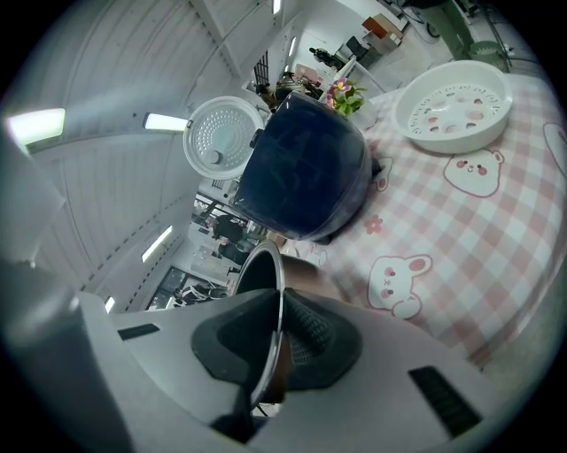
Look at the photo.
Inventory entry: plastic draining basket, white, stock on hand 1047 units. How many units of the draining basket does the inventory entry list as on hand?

The entry lists 1047 units on hand.

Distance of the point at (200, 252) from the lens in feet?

The camera is 14 feet from the point at (200, 252).

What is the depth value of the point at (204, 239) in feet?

Depth: 14 feet.

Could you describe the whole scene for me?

A gripper reaches over a table covered with a pink and white checked cloth printed with cartoon animals. On and around the table are a dark blue rounded appliance, a white basket with holes, a metallic container and some flowers. Behind them is a large indoor space with a white ceiling and bright strip lights.

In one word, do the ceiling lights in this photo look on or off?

On

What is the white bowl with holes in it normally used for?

Draining or rinsing food

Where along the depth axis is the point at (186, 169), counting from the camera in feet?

9 feet.

